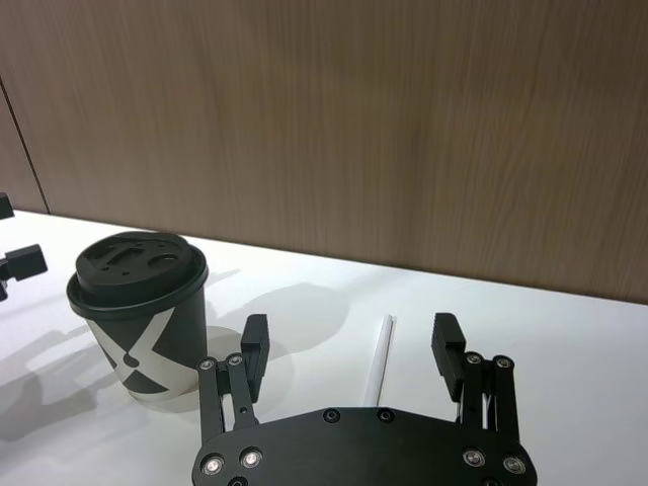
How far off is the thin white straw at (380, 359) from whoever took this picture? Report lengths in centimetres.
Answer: That's 32.5 cm.
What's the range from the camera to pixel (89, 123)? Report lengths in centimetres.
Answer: 50.4 cm from the camera.
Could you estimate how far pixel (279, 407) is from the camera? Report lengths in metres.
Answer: It's about 0.287 m away.
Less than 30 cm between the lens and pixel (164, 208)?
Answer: Nope
